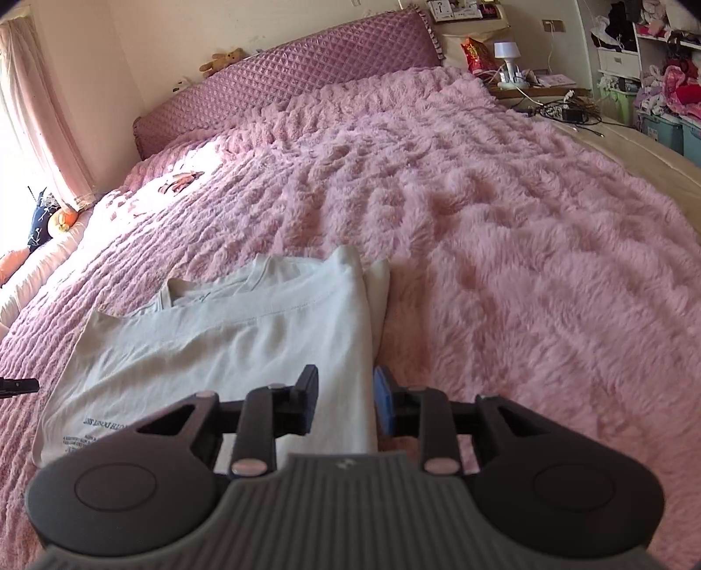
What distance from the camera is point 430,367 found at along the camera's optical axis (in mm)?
231

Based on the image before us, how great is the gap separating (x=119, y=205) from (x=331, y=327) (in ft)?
5.257

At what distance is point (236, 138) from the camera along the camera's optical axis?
4.551 ft

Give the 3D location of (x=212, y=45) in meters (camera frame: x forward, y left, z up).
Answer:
(1.599, 0.904, 1.680)

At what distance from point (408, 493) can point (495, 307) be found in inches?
9.11

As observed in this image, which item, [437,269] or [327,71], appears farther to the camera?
[327,71]

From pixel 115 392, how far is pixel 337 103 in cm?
143.7

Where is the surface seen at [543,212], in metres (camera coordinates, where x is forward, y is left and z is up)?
(0.328, -0.232, 0.097)

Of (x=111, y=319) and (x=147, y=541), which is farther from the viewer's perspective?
(x=111, y=319)

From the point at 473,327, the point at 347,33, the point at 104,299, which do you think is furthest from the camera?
the point at 347,33

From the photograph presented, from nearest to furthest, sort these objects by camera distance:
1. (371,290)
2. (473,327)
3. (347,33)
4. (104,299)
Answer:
(473,327) → (371,290) → (104,299) → (347,33)

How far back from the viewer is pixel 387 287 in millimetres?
297

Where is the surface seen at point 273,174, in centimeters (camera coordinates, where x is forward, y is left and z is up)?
(84.1, 20.0, 32.9)

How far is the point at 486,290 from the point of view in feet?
0.881

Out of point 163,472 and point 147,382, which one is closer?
point 163,472

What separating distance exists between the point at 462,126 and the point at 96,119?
6.962 ft

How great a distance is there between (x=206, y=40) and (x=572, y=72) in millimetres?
2498

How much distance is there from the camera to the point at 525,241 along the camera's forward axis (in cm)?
28.4

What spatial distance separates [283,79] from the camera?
1.542 m

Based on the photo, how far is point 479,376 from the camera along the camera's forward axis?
0.207 m

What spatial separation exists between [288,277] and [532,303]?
0.258 meters

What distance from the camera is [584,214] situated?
0.982 ft

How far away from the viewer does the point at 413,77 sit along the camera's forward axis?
3.781 feet
